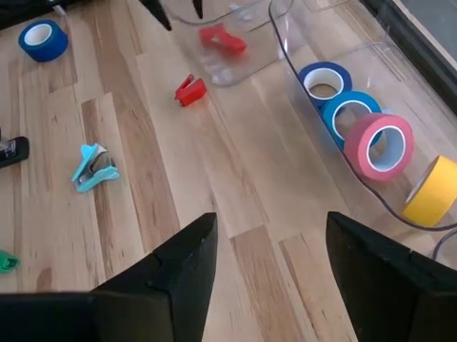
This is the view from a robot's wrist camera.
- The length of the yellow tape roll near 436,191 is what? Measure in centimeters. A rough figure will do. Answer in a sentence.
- Judging from the image, the yellow tape roll near 436,191 is about 6 centimeters long.
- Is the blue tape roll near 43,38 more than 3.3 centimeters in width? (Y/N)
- Y
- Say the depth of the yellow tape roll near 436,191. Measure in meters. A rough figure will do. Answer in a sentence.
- Measured from the camera, the yellow tape roll near 436,191 is 0.24 meters away.
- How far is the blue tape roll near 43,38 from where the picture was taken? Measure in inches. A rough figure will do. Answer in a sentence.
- The camera sees the blue tape roll near 43,38 at a depth of 18 inches.
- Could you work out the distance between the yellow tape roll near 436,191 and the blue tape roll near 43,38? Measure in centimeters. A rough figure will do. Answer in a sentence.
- Between the yellow tape roll near 436,191 and the blue tape roll near 43,38, the distance is 55 centimeters.
